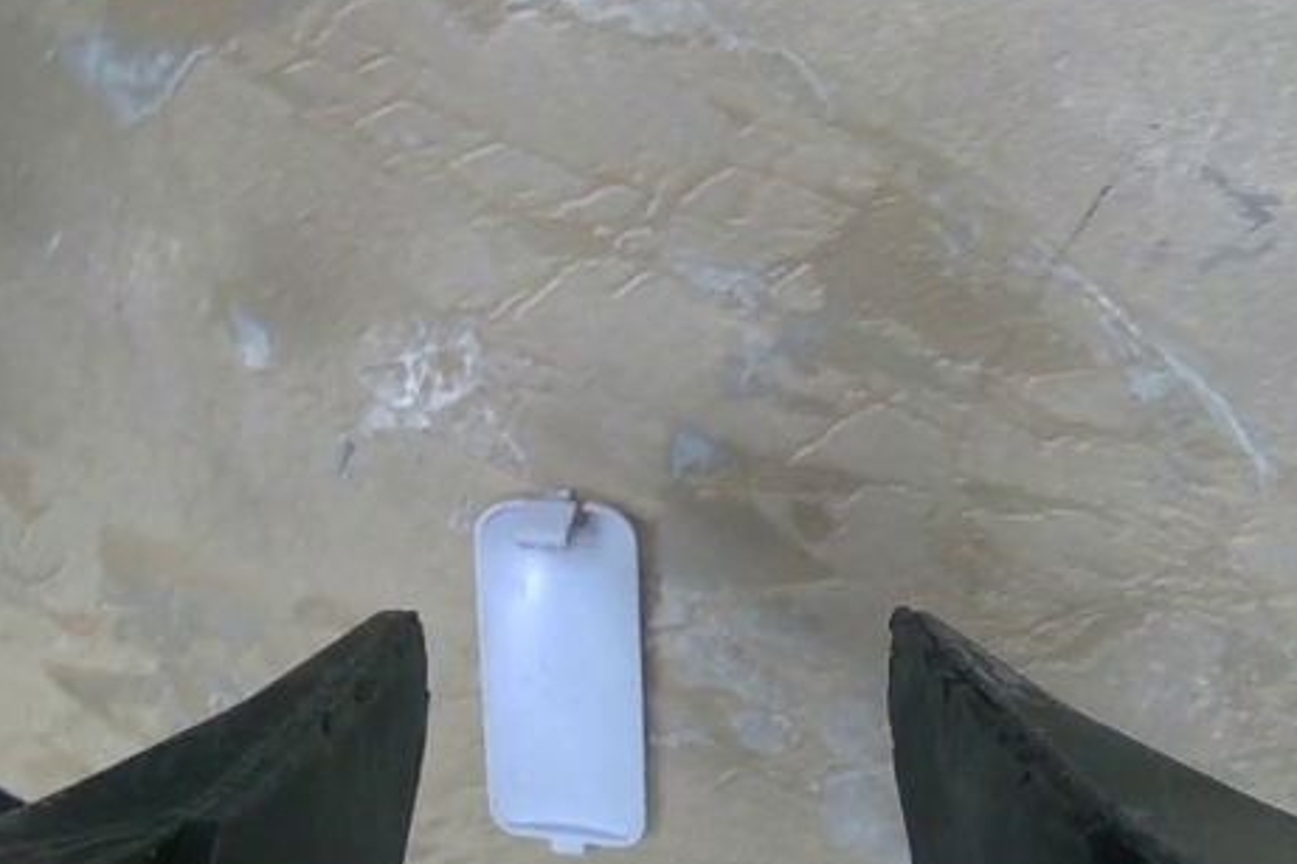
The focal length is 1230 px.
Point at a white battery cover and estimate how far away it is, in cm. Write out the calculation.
Location: (561, 679)
Edges: (479, 674), (642, 670)
Size in the image = sqrt((642 - 479)**2 + (674 - 670)**2) = 163 px
Physical size ~ 2.8 cm
Distance = focal length * physical size / size in the image = 1230 * 2.8 / 163 = 21.1 cm
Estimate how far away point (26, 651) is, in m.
0.228
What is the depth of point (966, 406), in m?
0.181
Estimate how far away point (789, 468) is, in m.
0.189
